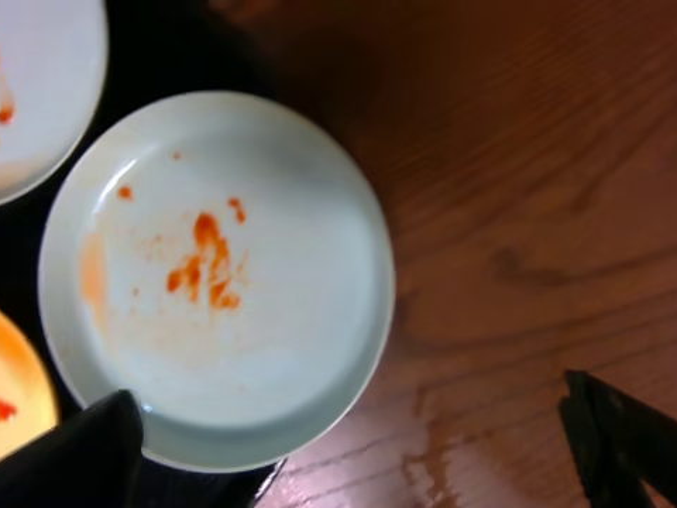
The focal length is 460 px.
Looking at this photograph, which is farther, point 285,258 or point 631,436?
point 285,258

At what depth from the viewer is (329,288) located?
0.234 metres

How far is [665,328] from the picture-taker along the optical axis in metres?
0.254

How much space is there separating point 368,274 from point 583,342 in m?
0.131

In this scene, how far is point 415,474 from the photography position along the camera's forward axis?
0.838 feet

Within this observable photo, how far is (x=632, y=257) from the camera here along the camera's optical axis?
0.254 m

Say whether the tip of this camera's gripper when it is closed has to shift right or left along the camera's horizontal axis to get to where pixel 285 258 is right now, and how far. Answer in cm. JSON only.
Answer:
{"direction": "left", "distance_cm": 2.7}

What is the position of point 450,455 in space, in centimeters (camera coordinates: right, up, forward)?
(6.3, -11.2, 25.5)

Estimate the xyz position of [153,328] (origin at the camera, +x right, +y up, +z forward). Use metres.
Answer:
(-0.100, -0.040, 0.247)

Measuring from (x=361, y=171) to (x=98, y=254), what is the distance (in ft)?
0.498

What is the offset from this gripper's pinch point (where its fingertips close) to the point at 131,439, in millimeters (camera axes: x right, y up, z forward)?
(-43, -4, 0)

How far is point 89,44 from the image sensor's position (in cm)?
23.7

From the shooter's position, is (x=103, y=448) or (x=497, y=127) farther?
(x=497, y=127)

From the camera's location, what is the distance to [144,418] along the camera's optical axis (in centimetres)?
24.1

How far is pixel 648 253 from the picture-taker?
0.834 ft

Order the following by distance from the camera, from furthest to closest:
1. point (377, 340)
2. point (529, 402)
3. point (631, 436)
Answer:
1. point (529, 402)
2. point (377, 340)
3. point (631, 436)

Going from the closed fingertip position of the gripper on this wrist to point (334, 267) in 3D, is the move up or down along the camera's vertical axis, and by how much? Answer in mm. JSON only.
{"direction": "up", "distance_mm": 28}

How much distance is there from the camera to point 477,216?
0.838 feet

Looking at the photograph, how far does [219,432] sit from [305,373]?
0.056 meters

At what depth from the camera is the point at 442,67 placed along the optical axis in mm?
257

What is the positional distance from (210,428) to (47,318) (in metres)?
0.103

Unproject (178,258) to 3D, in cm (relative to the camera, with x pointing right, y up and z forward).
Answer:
(-8.6, -0.3, 24.6)

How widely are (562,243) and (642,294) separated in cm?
5.4

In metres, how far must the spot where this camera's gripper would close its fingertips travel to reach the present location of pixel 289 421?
0.151

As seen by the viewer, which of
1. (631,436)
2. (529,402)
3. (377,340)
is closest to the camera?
(631,436)

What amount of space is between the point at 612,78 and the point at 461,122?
0.090m

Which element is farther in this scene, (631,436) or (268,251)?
(268,251)
